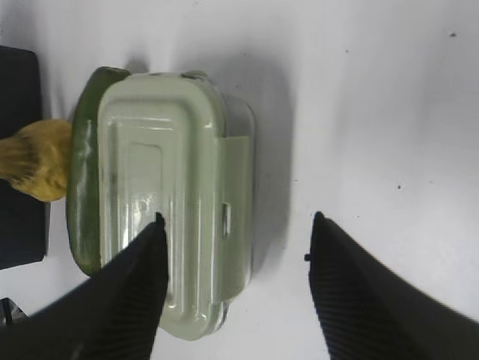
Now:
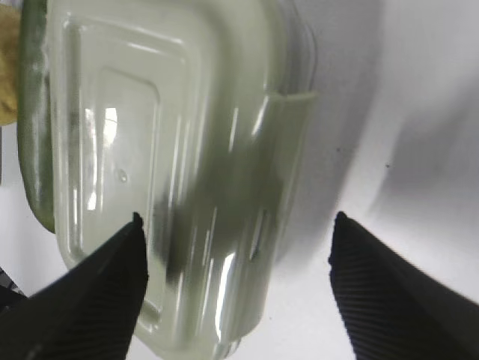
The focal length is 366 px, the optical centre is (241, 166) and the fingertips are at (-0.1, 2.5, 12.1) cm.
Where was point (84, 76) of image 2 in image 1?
[120, 151]
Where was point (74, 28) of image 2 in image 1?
[114, 125]
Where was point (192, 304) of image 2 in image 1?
[192, 276]
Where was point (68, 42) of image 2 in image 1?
[110, 133]
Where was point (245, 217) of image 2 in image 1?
[213, 209]
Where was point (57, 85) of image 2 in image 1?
[103, 159]
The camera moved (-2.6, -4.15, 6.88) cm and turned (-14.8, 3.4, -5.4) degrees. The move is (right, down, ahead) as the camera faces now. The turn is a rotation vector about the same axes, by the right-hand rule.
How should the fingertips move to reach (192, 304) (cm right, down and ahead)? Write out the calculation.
Match in image 1: (192, 276)
Lens distortion: small
Corrected for the turn = (192, 276) rotated by (14.8, -3.4, 5.4) degrees = (167, 173)
Disparity in y = 173 − 304 = -131 px
Pixels from centre = 173 − 166 = 7 px
Depth = (focal length × move down − pixels from centre × move ahead) / disparity = (366 × (-4.15) − 7 × 6.88) / (-131) = (-1518.9 − 48.16) / (-131) = -1567.06 / (-131) = 12.0 cm
Right of the camera = (x − centre x) × depth / focal length = (192 − 241) × 12.0 / 366 = -1.6 cm
Down from the camera = (y − centre y) × depth / focal length = (304 − 166) × 12.0 / 366 = 4.5 cm
From the fingertips = (right, down, depth) − fingertips = (-1.6, 4.5, 12.0) − (-0.1, 2.5, 12.1) = (-1.5, 2.0, -0.1) cm
Would closing now pinch that exact spot? maybe
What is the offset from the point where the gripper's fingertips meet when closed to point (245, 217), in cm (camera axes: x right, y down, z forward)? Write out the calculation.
Match in image 1: (213, 209)
Lens distortion: small
Corrected for the turn = (213, 209) rotated by (14.8, -3.4, 5.4) degrees = (191, 110)
Disparity in y = 110 − 217 = -107 px
Pixels from centre = 110 − 166 = -56 px
Depth = (focal length × move down − pixels from centre × move ahead) / disparity = (366 × (-4.15) − (-56) × 6.88) / (-107) = (-1518.9 − (-385.28)) / (-107) = -1133.62 / (-107) = 10.6 cm
Right of the camera = (x − centre x) × depth / focal length = (245 − 241) × 10.6 / 366 = 0.1 cm
Down from the camera = (y − centre y) × depth / focal length = (217 − 166) × 10.6 / 366 = 1.5 cm
From the fingertips = (right, down, depth) − fingertips = (0.1, 1.5, 10.6) − (-0.1, 2.5, 12.1) = (0.2, -1.0, -1.5) cm
Would closing now pinch that exact spot? maybe
